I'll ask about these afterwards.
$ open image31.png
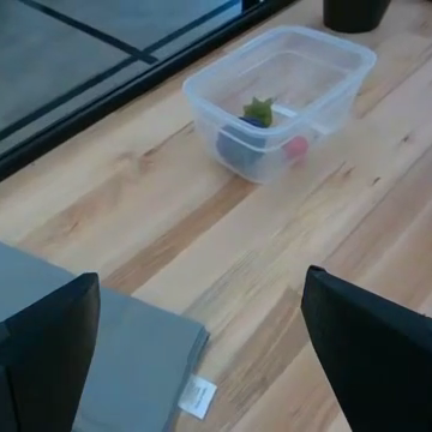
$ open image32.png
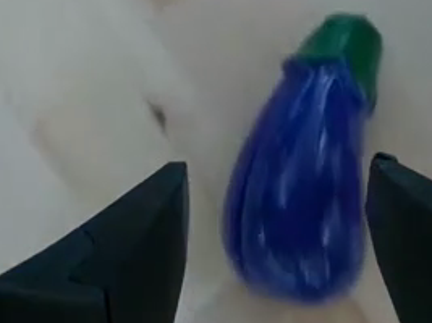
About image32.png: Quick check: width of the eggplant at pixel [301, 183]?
Looks like 2.8 cm.
